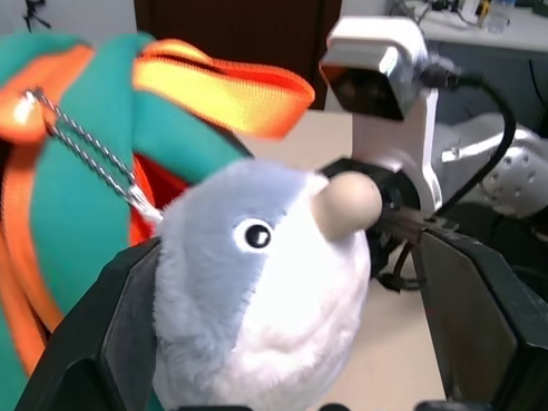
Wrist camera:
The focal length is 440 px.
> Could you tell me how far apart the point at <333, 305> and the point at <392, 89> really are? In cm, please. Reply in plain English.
The distance of the point at <333, 305> from the point at <392, 89> is about 13.4 cm.
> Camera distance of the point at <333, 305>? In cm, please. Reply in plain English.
The distance from the camera to the point at <333, 305> is 10.9 cm.
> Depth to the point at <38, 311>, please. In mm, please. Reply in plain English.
The estimated depth of the point at <38, 311> from the camera is 132 mm.
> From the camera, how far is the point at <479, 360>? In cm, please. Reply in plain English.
The camera is separated from the point at <479, 360> by 8.8 cm.
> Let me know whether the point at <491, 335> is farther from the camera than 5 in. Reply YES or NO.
NO
